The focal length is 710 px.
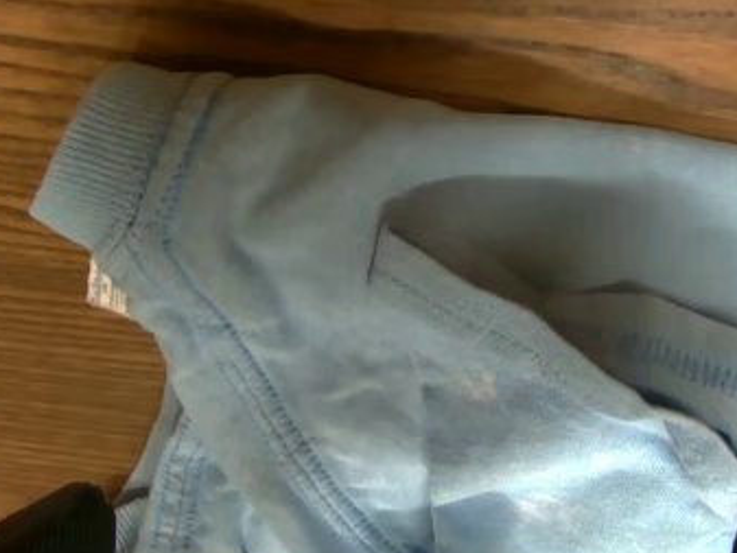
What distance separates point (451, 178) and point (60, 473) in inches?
6.56

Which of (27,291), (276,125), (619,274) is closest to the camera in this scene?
(276,125)

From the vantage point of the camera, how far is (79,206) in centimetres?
15.2

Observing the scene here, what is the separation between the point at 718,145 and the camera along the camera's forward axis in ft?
0.51

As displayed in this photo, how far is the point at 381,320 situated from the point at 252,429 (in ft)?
0.15

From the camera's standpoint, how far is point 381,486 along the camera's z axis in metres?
0.17

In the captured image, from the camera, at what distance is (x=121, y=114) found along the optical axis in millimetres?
147

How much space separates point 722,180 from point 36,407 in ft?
0.67

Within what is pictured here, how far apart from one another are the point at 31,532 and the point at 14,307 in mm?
140

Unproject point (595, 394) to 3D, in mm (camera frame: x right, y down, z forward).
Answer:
(50, 26, 152)

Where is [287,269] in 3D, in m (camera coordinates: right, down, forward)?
(-0.016, -0.001, 0.150)

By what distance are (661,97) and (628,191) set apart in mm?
22

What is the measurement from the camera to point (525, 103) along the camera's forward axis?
15.6cm

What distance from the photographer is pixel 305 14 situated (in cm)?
15.3

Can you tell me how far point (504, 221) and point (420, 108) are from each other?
3.2 cm

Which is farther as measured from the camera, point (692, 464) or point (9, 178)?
point (9, 178)

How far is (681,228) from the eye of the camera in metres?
0.16

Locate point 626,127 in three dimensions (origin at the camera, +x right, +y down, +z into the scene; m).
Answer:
(0.058, -0.034, 0.156)

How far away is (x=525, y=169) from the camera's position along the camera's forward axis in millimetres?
158

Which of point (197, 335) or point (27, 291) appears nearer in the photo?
point (197, 335)

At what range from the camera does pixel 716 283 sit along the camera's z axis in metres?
0.16

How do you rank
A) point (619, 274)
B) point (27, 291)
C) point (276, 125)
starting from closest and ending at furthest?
point (276, 125) < point (619, 274) < point (27, 291)

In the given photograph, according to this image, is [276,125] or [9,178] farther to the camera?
[9,178]
